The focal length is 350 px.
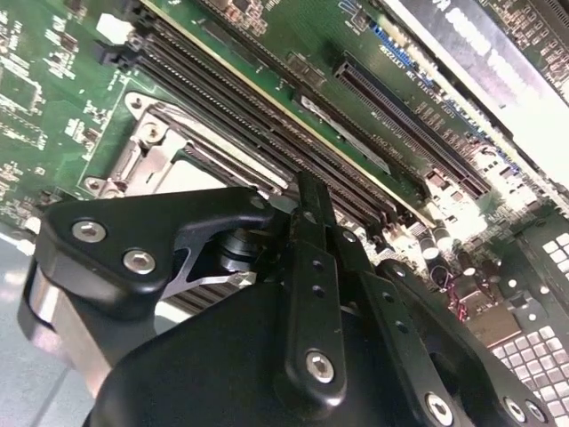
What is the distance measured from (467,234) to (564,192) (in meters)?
0.105

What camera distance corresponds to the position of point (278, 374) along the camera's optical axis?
6.2 centimetres

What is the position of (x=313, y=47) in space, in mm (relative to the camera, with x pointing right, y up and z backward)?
(12, 65, -139)

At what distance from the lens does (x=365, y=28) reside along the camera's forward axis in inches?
5.24

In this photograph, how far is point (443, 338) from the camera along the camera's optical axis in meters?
0.095

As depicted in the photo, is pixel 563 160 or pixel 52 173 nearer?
pixel 563 160

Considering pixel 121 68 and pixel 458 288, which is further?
pixel 458 288

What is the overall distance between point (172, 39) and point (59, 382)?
17.6cm

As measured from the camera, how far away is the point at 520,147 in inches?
3.25

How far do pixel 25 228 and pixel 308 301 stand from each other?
0.208m

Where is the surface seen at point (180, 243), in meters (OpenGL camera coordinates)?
(-0.026, -0.008, -0.087)

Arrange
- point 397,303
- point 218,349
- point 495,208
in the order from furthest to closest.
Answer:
point 495,208
point 397,303
point 218,349

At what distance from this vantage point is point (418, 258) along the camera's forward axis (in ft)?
0.664

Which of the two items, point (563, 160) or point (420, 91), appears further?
point (420, 91)

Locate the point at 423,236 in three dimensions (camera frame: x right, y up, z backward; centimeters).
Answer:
(7.6, -1.3, -19.1)

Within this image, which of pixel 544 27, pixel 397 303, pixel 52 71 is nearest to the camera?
pixel 397 303

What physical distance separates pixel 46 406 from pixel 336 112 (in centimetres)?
19.5

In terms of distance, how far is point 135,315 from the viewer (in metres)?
0.069

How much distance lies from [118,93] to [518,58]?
14.9 cm

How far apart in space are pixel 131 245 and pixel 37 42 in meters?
0.126

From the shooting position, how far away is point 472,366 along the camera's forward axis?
3.39 inches

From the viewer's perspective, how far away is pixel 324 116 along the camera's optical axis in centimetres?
13.9

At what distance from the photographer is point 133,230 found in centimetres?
7.8
